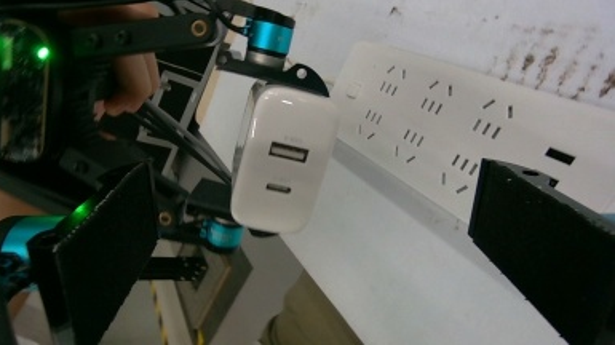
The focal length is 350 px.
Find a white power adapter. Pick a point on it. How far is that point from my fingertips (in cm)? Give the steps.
Where the fingertips would meet: pixel (303, 173), depth: about 11.2 cm
White power adapter: pixel (291, 117), depth: about 8.9 cm
Forward = object depth - fingertip depth = 8.9 - 11.2 = -2.3 cm
Right of the fingertips: about -0.5 cm
Down from the fingertips: about -1.6 cm
Total distance = sqrt(forward^2 + right^2 + down^2) = sqrt((-2.3)^2 + (-0.5)^2 + (-1.6)^2) = 2.8 cm
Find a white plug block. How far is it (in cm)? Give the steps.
Location: (435, 117)
Edge pixels: (454, 214), (493, 78)
Span in pixels = sqrt((493 - 454)^2 + (214 - 78)^2) = 141 px
True span: about 8.8 cm
Distance = focal length * true span / span in pixels = 350 * 8.8 / 141 = 21.8 cm
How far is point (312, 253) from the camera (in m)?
0.34
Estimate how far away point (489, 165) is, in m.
0.11
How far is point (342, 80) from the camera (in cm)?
31.7
